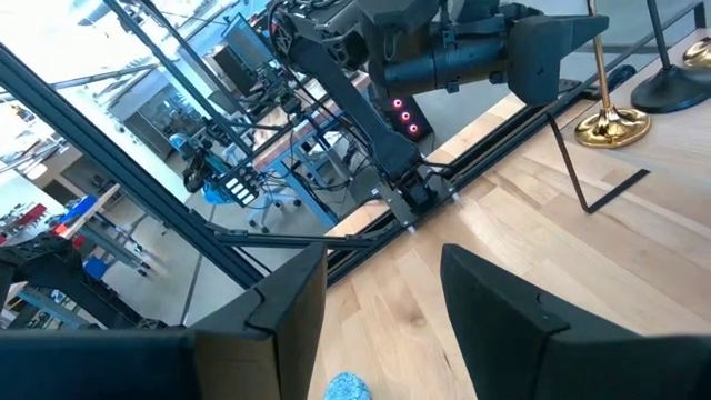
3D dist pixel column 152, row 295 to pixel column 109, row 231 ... 1.15 m
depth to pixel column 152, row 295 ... 3.92 m
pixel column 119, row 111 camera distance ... 4.33 m
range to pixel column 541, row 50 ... 0.26 m
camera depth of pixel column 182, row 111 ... 4.46 m
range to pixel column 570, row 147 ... 0.62 m
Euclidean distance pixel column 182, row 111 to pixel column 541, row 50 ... 4.86 m
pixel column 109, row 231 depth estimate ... 4.41 m
